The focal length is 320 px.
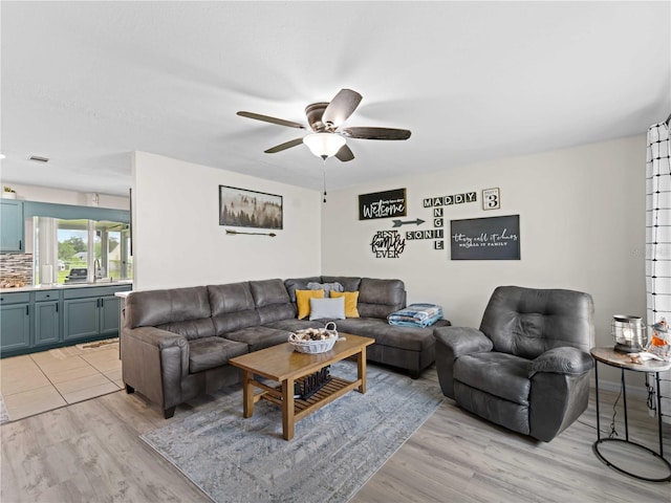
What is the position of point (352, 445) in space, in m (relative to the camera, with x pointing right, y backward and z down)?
(0.12, -2.23, 1.35)

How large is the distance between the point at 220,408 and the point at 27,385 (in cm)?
226

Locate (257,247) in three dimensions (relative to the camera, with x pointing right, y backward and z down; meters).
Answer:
(-1.13, -4.64, -0.05)

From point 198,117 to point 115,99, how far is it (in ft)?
1.80

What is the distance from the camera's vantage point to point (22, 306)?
4.31 metres

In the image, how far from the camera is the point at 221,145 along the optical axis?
10.6 ft

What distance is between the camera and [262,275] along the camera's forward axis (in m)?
4.71

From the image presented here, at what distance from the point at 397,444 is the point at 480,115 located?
2.57 meters

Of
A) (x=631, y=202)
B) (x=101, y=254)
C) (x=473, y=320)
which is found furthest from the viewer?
(x=101, y=254)

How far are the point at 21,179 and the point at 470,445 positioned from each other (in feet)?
20.7

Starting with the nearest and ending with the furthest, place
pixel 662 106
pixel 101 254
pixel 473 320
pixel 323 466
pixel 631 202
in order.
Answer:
pixel 323 466 → pixel 662 106 → pixel 631 202 → pixel 473 320 → pixel 101 254

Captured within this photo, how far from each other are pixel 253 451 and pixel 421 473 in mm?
1103

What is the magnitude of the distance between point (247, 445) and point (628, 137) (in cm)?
422

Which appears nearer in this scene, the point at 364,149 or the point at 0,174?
the point at 364,149

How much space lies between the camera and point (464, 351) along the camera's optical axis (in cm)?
272

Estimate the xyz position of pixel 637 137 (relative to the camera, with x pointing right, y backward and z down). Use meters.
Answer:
(2.80, -2.98, -1.05)

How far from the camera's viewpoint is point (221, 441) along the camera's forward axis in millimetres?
2281

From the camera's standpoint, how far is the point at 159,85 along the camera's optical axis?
2096 millimetres

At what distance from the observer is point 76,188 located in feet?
16.7

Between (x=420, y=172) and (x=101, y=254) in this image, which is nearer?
(x=420, y=172)

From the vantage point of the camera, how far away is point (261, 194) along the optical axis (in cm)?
467

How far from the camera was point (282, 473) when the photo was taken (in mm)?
1953

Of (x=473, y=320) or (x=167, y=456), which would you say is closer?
(x=167, y=456)
